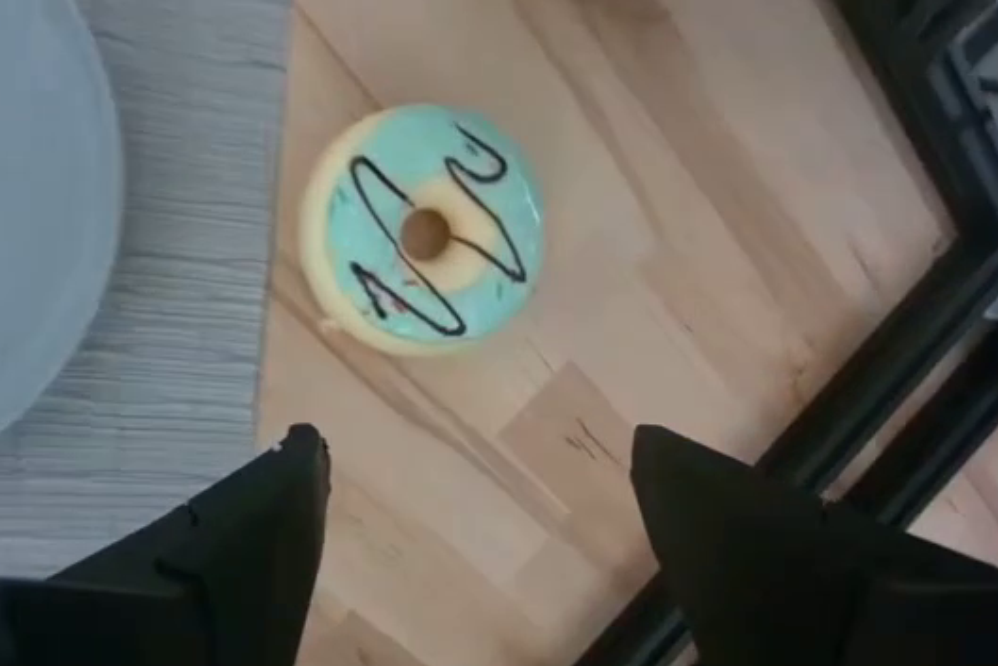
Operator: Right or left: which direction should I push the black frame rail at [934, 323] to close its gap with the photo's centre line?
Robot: left
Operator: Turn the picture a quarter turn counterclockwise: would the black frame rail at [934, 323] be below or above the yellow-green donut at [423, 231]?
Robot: above
